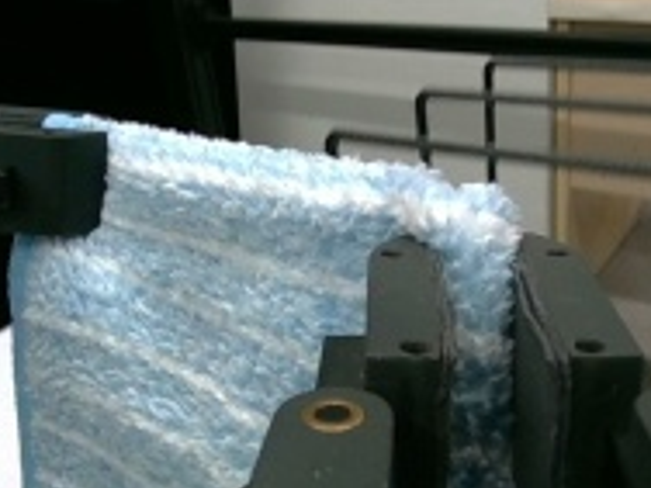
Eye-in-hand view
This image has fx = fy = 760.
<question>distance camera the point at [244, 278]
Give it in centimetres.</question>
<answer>14.2 cm</answer>
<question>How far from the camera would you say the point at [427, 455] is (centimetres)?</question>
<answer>7.5 cm</answer>
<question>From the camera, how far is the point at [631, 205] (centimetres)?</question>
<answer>203.5 cm</answer>
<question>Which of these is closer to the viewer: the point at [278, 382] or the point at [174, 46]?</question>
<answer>the point at [278, 382]</answer>
